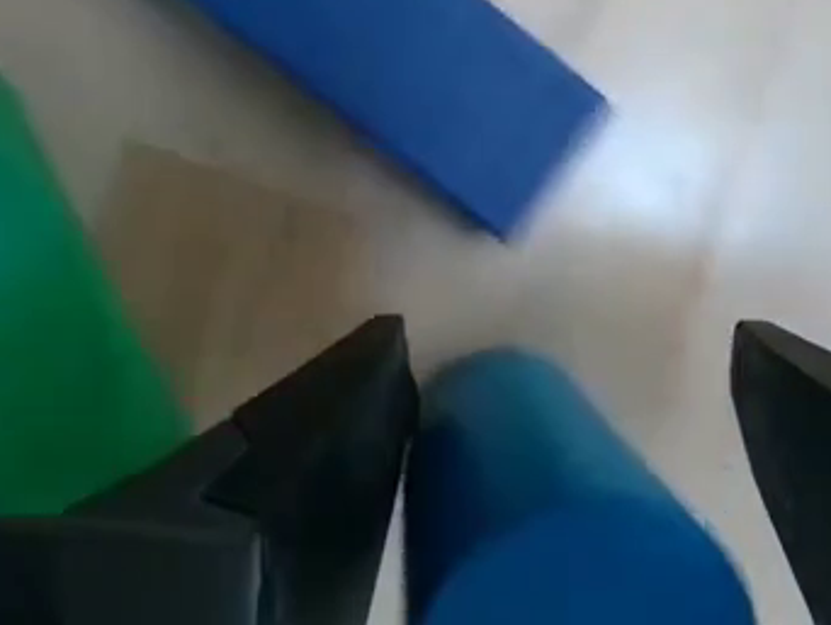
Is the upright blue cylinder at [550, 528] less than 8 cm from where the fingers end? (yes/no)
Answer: yes
